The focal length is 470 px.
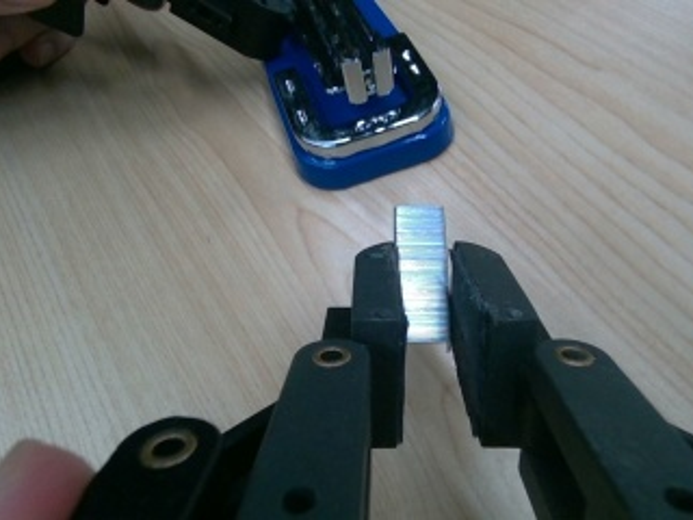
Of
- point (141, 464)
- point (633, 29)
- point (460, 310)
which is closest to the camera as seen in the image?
point (141, 464)

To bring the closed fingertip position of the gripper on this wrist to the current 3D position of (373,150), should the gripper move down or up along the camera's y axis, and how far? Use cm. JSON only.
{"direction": "up", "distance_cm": 4.3}

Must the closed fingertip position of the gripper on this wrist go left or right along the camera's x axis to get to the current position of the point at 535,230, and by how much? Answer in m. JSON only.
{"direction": "right", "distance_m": 0.041}

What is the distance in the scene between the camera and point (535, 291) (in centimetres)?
13.3

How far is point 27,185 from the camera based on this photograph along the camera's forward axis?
18.7cm

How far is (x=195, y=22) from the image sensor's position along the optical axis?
6.83 inches

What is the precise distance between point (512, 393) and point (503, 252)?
0.076 meters

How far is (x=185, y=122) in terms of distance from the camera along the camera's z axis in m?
0.193

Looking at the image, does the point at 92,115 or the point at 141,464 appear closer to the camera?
the point at 141,464

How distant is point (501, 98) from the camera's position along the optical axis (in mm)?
175

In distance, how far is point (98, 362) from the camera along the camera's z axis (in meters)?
0.143

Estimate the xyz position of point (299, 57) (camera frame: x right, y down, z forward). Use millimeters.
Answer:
(-17, -78, 182)

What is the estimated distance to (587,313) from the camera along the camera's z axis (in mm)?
127

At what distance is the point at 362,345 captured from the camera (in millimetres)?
72

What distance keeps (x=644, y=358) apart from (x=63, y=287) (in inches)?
6.91

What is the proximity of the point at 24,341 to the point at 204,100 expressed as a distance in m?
0.109

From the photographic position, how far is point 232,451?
0.064 metres

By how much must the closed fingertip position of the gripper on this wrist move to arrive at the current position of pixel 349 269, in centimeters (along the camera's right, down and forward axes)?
(-1.7, -0.3, 3.5)

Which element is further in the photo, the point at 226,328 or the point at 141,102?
the point at 141,102

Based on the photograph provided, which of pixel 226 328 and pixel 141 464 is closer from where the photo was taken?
pixel 141 464

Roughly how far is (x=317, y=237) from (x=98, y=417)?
8.0 centimetres

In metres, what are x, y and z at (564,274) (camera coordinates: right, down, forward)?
(0.065, 0.004, 0.134)

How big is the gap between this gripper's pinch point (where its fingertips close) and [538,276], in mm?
45

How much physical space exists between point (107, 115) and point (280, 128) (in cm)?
7.6

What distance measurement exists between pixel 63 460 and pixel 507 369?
6.0cm

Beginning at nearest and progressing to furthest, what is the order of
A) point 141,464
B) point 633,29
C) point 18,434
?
point 141,464
point 18,434
point 633,29

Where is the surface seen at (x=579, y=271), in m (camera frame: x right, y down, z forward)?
(0.069, 0.004, 0.134)
